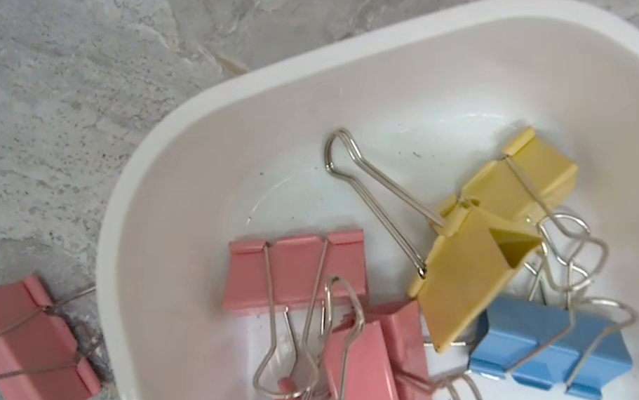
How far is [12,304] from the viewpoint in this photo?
0.186m

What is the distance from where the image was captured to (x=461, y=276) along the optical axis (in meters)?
0.154

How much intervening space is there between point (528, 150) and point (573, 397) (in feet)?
0.291

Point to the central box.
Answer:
[448,20]

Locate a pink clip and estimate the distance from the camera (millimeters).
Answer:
[372, 397], 150 millimeters

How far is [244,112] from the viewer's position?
0.438ft

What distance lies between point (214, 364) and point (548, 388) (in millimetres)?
122

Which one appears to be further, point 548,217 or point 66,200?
point 66,200

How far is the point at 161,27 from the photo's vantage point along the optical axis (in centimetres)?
19.2

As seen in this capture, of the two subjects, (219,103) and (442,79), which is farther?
(442,79)

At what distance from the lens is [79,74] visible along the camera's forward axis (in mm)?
197

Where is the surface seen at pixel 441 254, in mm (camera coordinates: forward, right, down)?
(164, 44, 18)

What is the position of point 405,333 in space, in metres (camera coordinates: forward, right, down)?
(0.160, 0.030, 0.043)

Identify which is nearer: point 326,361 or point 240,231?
point 326,361

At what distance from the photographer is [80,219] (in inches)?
7.81

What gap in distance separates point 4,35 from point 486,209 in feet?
0.645

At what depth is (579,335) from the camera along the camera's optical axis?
16.2cm

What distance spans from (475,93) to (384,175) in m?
0.044

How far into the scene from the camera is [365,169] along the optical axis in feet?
0.584
